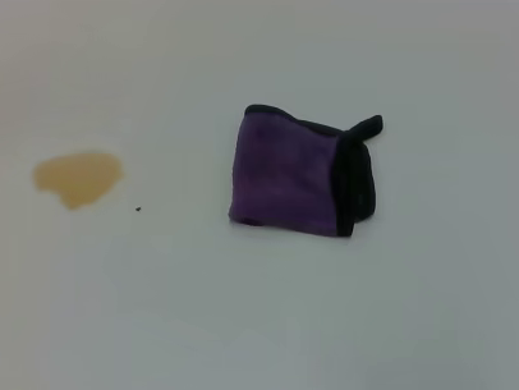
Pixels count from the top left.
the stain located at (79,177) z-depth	61.5 centimetres.
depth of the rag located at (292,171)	60.7 centimetres.
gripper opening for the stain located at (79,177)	6.7 centimetres.
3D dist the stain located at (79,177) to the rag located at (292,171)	16.7 centimetres.
